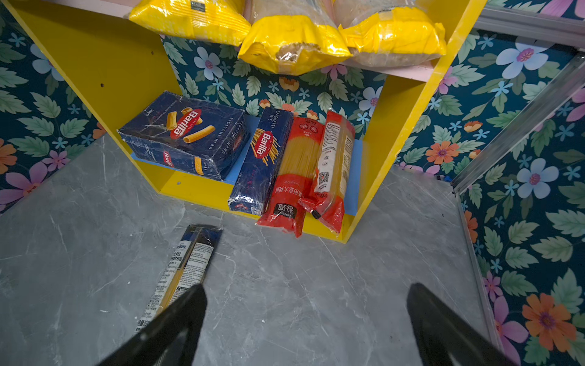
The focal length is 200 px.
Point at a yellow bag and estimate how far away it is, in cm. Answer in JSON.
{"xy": [293, 42], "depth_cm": 14.3}
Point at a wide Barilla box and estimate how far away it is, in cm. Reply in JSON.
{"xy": [187, 134], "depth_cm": 39.5}
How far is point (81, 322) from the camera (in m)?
0.38
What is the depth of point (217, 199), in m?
0.54
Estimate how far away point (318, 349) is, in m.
0.38
